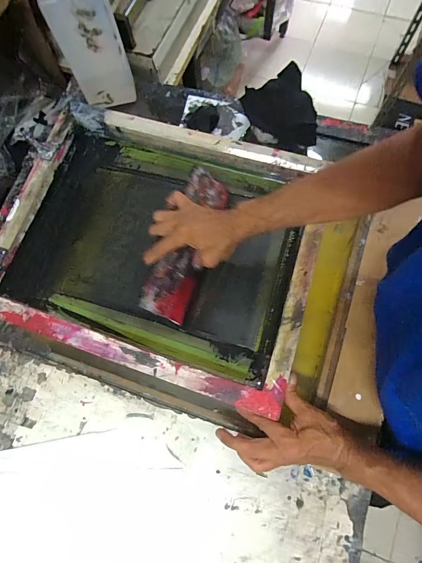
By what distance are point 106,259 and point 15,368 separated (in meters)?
0.225

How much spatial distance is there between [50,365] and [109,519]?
0.239 metres

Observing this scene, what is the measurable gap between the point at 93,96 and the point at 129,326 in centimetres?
43.7

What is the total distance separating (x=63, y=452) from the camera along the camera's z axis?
1.496ft

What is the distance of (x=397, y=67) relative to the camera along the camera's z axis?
1.476 m

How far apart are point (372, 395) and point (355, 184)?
1.002 ft

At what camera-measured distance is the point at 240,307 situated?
19.48 inches

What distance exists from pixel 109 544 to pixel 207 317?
0.345 metres

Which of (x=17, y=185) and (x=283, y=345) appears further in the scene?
(x=17, y=185)

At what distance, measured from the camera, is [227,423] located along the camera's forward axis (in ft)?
1.513

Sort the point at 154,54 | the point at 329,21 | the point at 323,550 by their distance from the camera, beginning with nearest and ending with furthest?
the point at 323,550 < the point at 154,54 < the point at 329,21

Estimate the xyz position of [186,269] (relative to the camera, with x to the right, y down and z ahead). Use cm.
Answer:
(-3.8, -1.9, 48.7)

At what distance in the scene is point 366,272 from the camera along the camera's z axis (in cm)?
50.3

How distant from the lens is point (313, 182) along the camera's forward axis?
1.317ft

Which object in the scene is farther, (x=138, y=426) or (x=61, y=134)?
(x=61, y=134)

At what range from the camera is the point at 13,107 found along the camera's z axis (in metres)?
0.658

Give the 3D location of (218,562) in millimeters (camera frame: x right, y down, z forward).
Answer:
(10, 377, 418)

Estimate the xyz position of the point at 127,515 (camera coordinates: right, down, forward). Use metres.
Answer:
(-0.120, 0.334, 0.440)

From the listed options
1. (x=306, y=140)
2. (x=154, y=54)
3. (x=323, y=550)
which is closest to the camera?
(x=323, y=550)

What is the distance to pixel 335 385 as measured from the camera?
1.538 feet

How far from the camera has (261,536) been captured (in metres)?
0.425

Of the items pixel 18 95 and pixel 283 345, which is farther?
pixel 18 95

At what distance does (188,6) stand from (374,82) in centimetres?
122.2
